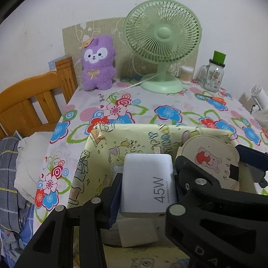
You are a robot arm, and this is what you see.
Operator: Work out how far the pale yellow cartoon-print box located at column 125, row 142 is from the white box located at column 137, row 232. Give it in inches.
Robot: 4.6 inches
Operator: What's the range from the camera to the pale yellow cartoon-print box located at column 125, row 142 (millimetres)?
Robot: 167 millimetres
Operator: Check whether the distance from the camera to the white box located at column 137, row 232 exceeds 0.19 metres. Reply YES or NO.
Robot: NO
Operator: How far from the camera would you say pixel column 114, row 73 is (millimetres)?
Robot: 435 millimetres
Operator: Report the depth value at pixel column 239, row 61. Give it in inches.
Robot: 17.7 inches
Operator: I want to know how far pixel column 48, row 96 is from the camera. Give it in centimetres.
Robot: 49.8 centimetres
